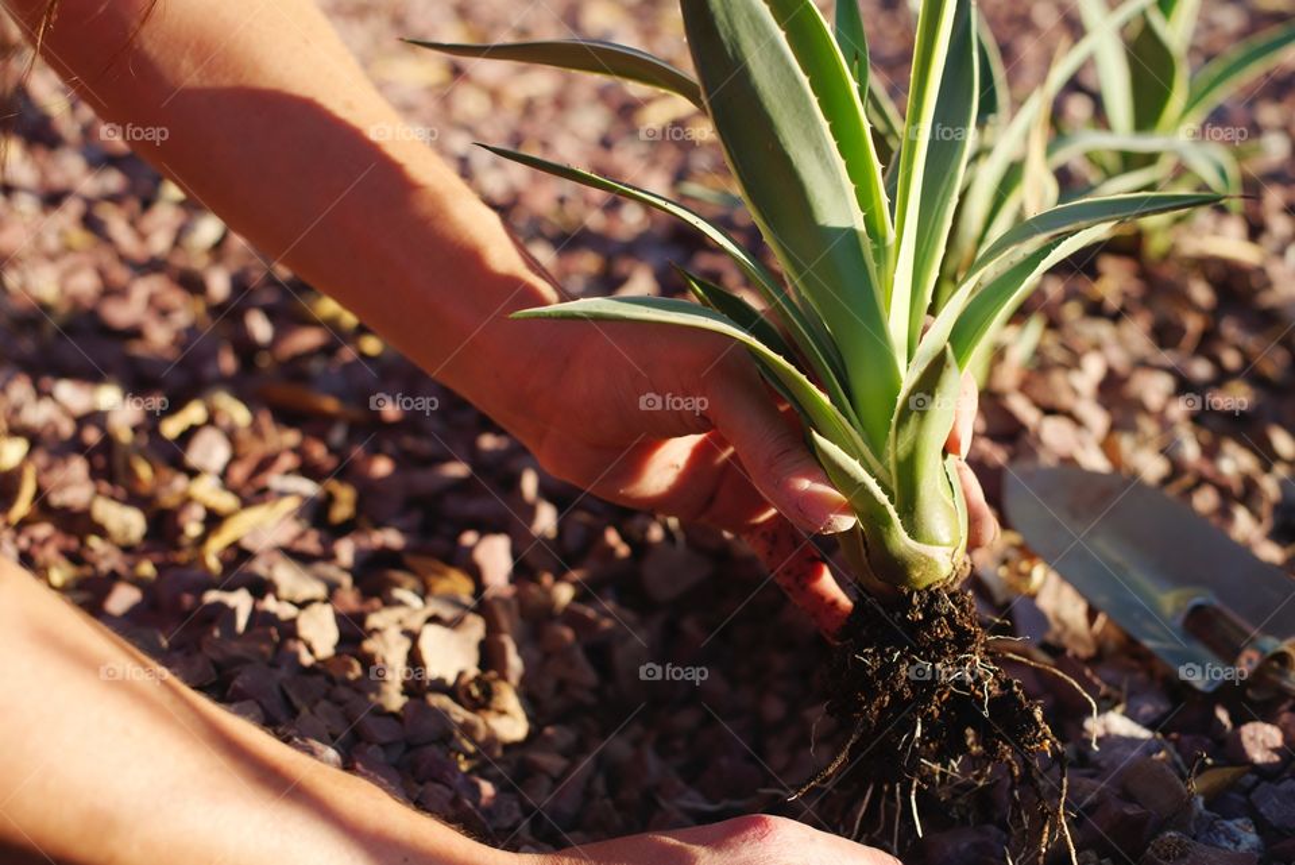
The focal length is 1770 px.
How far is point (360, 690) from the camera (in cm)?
69.7
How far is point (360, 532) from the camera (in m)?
0.797
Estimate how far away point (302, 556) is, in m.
0.771
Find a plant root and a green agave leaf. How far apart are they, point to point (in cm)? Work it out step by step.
Plant root: pixel (936, 713), depth: about 63.4 cm
Green agave leaf: pixel (730, 329), depth: about 59.3 cm
Offset in the image plane: about 15.5 cm
Depth offset = 63.4 - 59.3 = 4.1 cm
Distance = sqrt(offset in the image plane^2 + depth offset^2) = sqrt(15.5^2 + 4.1^2) = 16.0 cm
